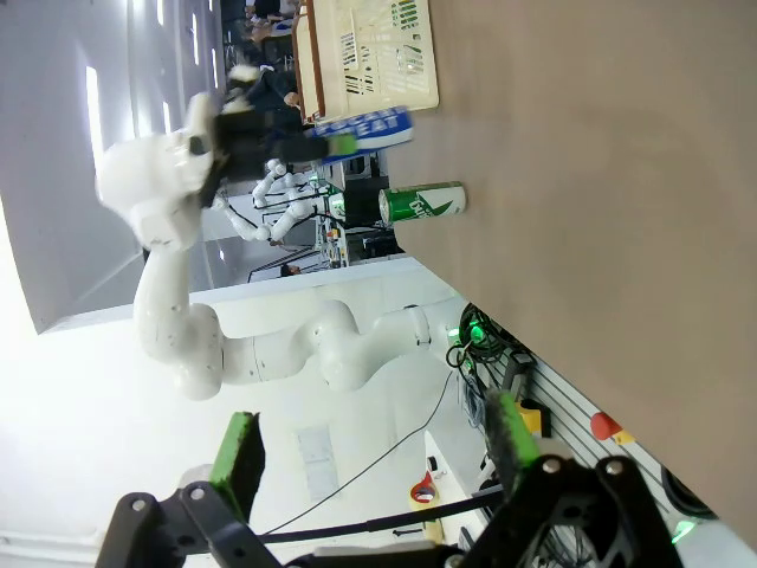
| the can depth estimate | 25 inches |
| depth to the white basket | 24 inches |
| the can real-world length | 5 inches |
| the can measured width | 2 inches |
